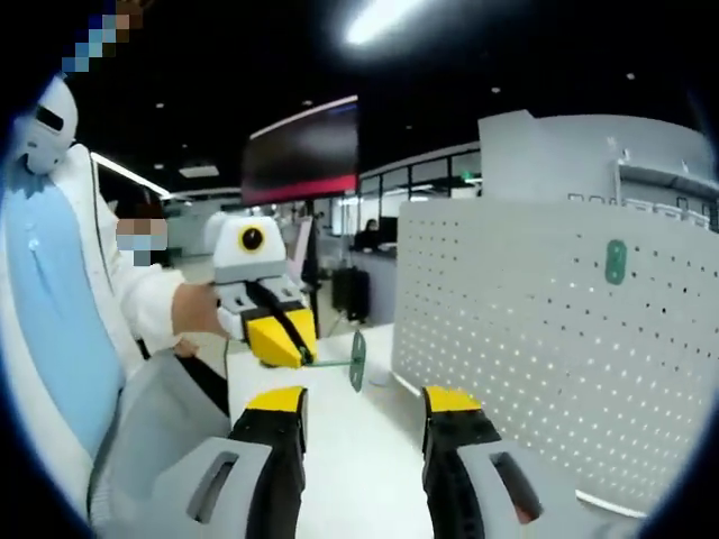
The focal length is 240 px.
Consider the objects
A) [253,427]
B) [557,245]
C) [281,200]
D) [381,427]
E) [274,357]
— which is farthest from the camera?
[281,200]

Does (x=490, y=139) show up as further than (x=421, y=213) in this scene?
Yes

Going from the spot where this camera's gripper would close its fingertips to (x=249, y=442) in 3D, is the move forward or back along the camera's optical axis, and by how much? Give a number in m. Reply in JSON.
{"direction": "back", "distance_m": 0.069}

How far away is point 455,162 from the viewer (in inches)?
135.15

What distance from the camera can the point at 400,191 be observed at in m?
4.64

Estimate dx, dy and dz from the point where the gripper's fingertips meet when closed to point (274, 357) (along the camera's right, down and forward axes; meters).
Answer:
(-0.069, -0.004, 0.013)

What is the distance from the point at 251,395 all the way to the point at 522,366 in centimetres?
48.3

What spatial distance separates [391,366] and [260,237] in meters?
0.42

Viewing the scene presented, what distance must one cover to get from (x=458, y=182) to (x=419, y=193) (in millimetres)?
944

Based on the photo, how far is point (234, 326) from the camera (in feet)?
0.53

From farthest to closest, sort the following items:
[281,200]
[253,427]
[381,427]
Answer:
[281,200], [381,427], [253,427]

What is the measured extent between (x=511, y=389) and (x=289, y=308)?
0.994 ft

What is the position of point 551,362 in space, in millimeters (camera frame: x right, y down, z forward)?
(226, 101, 208)

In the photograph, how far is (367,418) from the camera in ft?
1.23

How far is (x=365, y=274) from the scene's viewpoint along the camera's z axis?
2758mm

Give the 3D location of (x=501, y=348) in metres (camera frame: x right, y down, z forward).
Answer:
(0.187, 0.096, 0.275)

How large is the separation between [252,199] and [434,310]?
33.96 inches

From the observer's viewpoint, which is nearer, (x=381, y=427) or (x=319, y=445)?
(x=319, y=445)

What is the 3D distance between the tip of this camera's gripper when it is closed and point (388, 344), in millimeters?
548

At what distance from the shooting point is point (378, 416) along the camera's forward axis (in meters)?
0.38

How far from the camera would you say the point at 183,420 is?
0.758 ft

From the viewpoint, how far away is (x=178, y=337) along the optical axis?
0.26 meters

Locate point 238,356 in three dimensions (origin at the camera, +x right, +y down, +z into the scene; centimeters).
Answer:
(-33.1, 20.8, 54.5)

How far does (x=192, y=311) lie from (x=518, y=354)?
16.56 inches

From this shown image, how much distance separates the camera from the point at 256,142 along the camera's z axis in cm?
82.8

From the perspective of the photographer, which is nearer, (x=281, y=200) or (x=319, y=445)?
(x=319, y=445)

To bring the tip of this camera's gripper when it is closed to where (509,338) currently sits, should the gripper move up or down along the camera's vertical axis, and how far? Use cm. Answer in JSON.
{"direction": "down", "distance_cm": 2.4}
